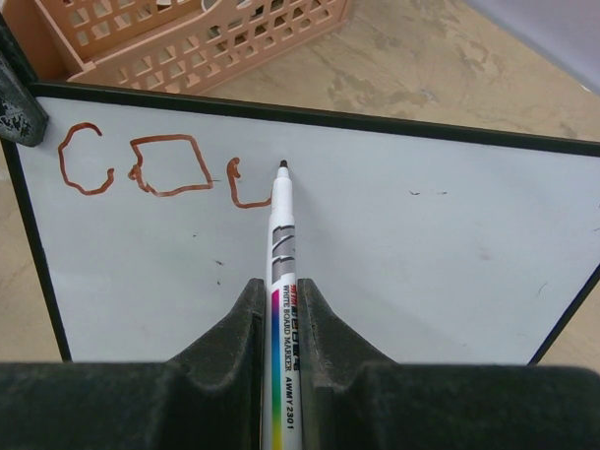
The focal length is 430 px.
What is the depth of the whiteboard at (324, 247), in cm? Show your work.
True span ≈ 29.5 cm
Endpoints: (23, 217), (599, 275)
Span in pixels = √((599 − 23)² + (275 − 217)²) = 579 px
Distance = focal length × true span / span in pixels = 430 × 29.5 / 579 = 21.9 cm
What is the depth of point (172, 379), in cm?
3.5
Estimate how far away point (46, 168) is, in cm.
18.5
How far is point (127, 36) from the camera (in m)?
0.384
